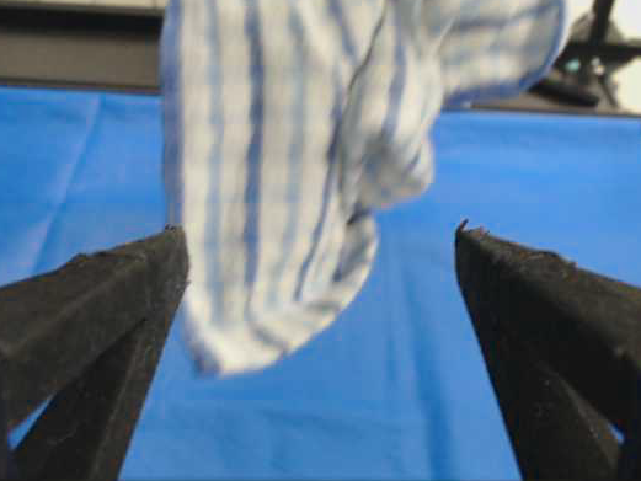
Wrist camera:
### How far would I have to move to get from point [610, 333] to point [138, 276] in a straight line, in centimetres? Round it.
8 centimetres

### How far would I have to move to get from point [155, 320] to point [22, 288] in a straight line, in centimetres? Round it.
3 centimetres

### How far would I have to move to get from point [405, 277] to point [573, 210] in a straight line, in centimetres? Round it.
17 centimetres

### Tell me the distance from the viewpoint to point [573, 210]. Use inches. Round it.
26 inches

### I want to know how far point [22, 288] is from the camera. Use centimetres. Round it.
12 centimetres

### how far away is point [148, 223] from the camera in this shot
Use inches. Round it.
23 inches

